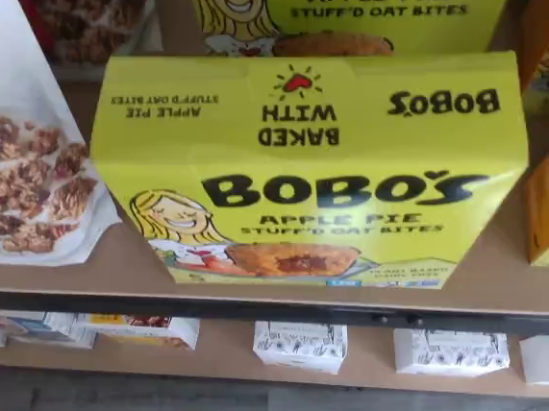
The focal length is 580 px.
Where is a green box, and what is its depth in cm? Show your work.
Location: (309, 170)
Endpoints: (101, 175), (525, 169)
Apparent size = √((525 − 101)² + (175 − 169)²) = 424 px
Actual size ≈ 15.3 cm
Depth = focal length × actual size ÷ apparent size = 580 × 15.3 ÷ 424 = 20.9 cm
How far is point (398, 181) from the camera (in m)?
0.212
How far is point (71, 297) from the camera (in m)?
0.370
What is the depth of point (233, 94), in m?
0.215
